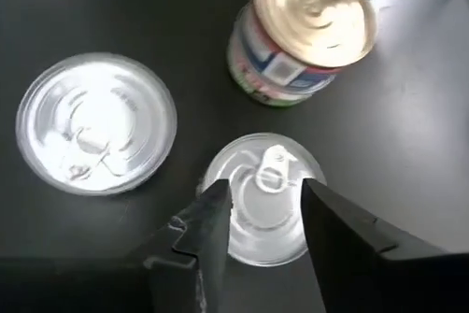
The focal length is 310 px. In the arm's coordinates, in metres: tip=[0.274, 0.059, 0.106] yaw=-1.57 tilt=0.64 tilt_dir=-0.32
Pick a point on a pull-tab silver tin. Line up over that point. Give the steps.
Pull-tab silver tin: pixel (263, 196)
Going straight down, the gripper lands at: (221, 205)
Gap right in the image ≈ 0.023 m
Gap up in the image ≈ 0.005 m
Image right, in the arm's axes = (cos(yaw), sin(yaw)) = (cos(-1.57), sin(-1.57)) = (0.001, -1.000)
Image up, in the arm's axes = (-sin(yaw), cos(yaw)) = (1.000, 0.001)
Move = gap right × image right + gap up × image up = 0.023 × (0.001, -1.000) + 0.005 × (1.000, 0.001) = (0.005, -0.023) m
Target = tip + move = (0.274, 0.059) + (0.005, -0.023) = (0.279, 0.036) m
Distance to move = √(0.005² + (-0.023)²) = 0.024 m
Lined up before the move (within 0.02 m)? 0.024 ≥ 0.02, so no
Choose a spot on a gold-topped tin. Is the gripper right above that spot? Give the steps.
Gold-topped tin: pixel (309, 33)
Going straight down, the gripper lands at: (221, 205)
Gap right in the image ≈ 0.041 m
Gap up in the image ≈ 0.103 m
Image right, in the arm's axes = (cos(yaw), sin(yaw)) = (cos(-1.57), sin(-1.57)) = (0.001, -1.000)
Image up, in the arm's axes = (-sin(yaw), cos(yaw)) = (1.000, 0.001)
Move = gap right × image right + gap up × image up = 0.041 × (0.001, -1.000) + 0.103 × (1.000, 0.001) = (0.103, -0.041) m
Target = tip + move = (0.274, 0.059) + (0.103, -0.041) = (0.377, 0.018) m
Distance to move = √(0.103² + (-0.041)²) = 0.111 m
Lined up (within 0.02 m)? 0.111 ≥ 0.02, so no
